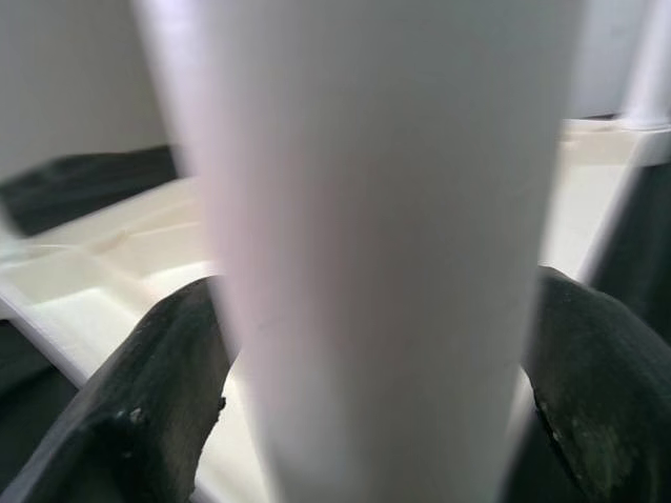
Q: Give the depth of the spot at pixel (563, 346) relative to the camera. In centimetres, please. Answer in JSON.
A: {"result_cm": 7.2}
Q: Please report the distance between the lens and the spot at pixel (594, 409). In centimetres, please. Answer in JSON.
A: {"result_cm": 6.6}
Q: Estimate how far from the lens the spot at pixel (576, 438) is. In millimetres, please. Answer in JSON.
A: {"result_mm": 70}
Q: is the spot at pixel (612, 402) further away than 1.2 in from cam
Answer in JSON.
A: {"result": true}
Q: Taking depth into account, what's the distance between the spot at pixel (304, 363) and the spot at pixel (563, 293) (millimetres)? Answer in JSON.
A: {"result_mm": 49}
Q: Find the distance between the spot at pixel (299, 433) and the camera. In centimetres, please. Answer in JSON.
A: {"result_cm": 6.8}
